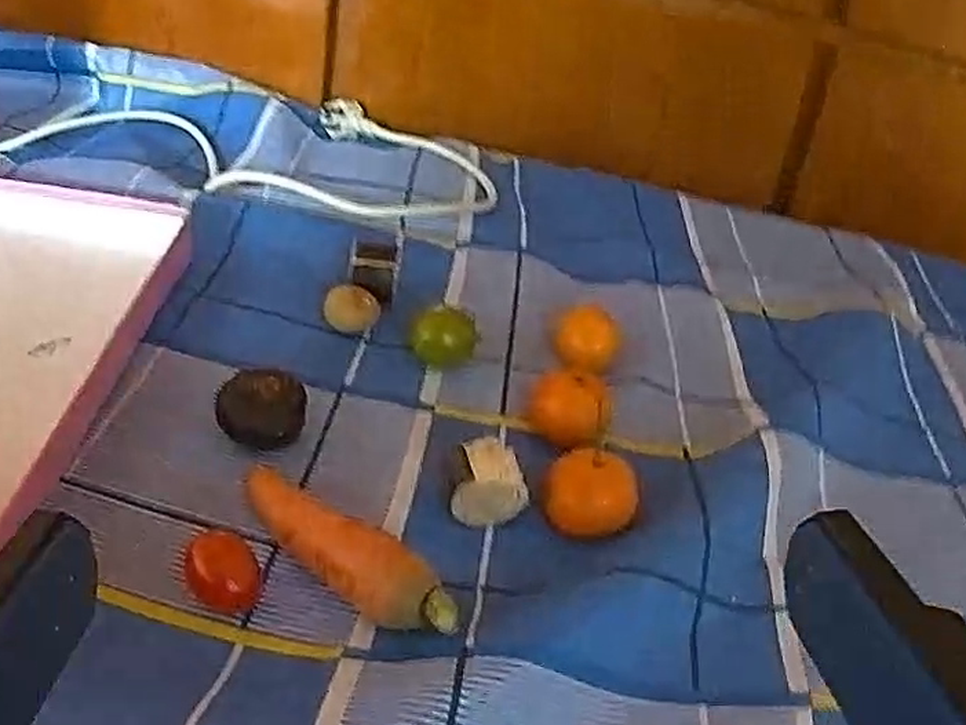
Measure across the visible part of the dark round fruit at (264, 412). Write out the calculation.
Physical size: about 4.0 cm
Endpoints: (214, 412), (306, 412)
Apparent size = 306 - 214 = 92 px
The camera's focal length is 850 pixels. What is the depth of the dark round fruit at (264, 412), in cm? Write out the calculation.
Depth = focal length * physical size / apparent size = 850 * 4.0 / 92 = 37.0 cm
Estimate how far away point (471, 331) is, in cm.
42.7
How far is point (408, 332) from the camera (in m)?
0.454
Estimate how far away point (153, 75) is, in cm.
65.8
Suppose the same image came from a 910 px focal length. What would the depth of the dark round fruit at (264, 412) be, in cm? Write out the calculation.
Depth = focal length * physical size / apparent size = 910 * 4.0 / 92 = 39.6 cm
